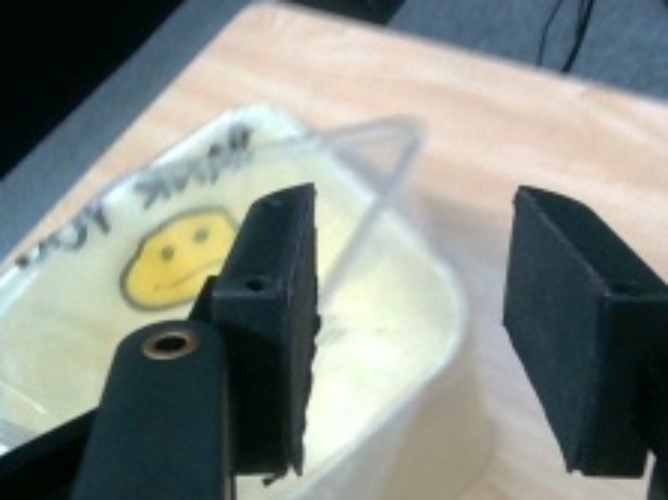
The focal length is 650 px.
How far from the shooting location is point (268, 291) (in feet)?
0.24

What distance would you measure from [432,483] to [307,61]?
343mm

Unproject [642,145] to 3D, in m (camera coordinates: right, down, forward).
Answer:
(0.183, -0.062, 0.378)

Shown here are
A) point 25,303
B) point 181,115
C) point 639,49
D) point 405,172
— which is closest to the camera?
point 25,303

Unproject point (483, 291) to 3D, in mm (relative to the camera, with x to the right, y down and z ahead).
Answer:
(84, 23, 363)

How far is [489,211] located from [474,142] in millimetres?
55

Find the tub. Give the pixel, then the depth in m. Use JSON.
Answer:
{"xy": [97, 345], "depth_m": 0.311}

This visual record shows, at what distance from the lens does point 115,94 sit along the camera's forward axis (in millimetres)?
1433

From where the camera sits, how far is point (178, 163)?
298mm

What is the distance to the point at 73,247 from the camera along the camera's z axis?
289mm

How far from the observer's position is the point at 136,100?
1.43 meters

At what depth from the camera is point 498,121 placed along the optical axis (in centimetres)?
42.2

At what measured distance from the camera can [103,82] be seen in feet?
4.60

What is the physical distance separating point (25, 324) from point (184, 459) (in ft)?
0.85

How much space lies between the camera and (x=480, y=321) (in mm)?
354

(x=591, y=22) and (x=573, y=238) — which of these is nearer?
(x=573, y=238)

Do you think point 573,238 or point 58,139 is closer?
point 573,238

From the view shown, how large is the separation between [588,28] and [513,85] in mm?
943
